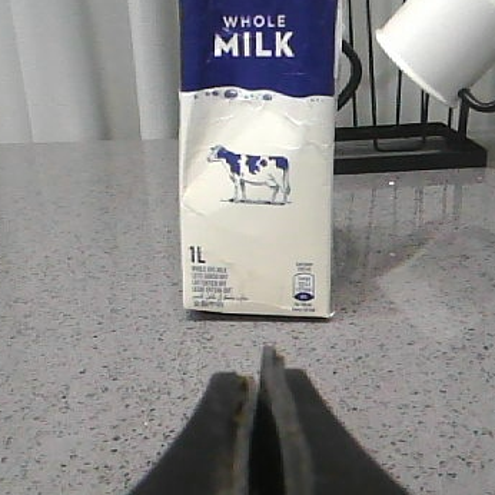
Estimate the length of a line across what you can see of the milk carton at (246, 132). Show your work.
True span ≈ 7.1 cm
Endpoints: (178, 132), (334, 132)
Span in the image = 334 - 178 = 156 px
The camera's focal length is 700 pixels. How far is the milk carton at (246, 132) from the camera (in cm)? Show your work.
Distance from the camera = focal length · true span / span in the image = 700 · 7.1 / 156 = 31.9 cm
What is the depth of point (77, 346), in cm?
33.6
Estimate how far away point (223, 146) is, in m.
0.32
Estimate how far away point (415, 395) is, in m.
0.28
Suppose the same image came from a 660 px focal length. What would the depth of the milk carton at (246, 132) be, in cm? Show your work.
Distance from the camera = focal length · true span / span in the image = 660 · 7.1 / 156 = 30.0 cm
